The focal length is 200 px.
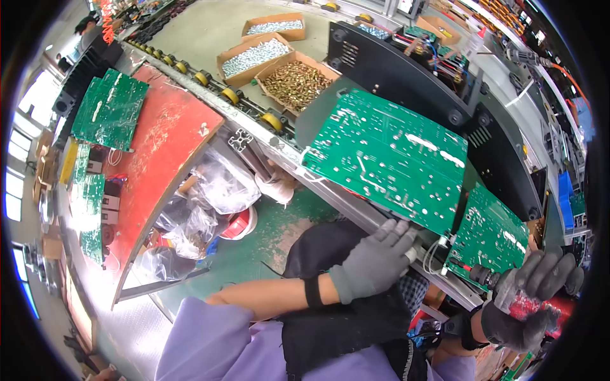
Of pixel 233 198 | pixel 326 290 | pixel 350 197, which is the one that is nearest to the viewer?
pixel 326 290

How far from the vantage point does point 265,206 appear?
109.2cm

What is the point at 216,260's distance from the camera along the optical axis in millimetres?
1048

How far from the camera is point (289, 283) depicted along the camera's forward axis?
0.27 m

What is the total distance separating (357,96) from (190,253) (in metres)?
0.69

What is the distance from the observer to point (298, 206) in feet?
3.53

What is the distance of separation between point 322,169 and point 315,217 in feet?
2.71

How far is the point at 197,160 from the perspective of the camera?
0.39 m

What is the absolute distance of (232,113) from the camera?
355mm

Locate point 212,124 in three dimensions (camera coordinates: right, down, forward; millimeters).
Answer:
(-191, -128, 366)

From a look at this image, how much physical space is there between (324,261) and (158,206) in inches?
15.00

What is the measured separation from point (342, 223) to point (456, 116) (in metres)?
0.34

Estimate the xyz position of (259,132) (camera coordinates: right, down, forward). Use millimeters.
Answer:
(-78, -96, 340)

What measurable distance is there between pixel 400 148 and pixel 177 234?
0.70 m

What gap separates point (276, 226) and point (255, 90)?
2.535ft

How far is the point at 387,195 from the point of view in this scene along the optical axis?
0.23 metres

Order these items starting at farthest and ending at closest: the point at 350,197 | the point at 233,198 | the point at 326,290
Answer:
the point at 233,198 → the point at 350,197 → the point at 326,290

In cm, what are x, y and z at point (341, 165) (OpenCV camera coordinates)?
(5.2, -2.6, 25.2)

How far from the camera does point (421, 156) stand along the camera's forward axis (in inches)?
9.38

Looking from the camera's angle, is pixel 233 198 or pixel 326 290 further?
pixel 233 198

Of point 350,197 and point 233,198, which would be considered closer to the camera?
point 350,197

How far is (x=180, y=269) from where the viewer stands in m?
0.65
